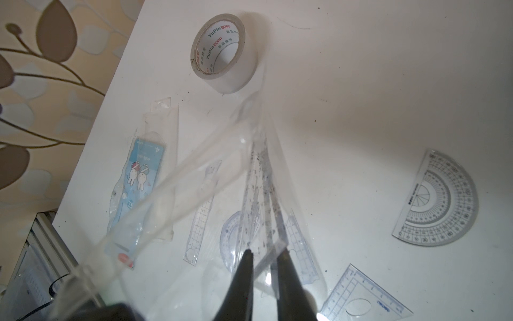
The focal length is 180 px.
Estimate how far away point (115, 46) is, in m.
0.47
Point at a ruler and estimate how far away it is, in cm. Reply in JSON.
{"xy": [196, 233], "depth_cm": 28.9}
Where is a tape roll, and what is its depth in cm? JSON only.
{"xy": [223, 51], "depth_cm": 31.4}
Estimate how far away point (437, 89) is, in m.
0.20
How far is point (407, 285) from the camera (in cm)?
18.9
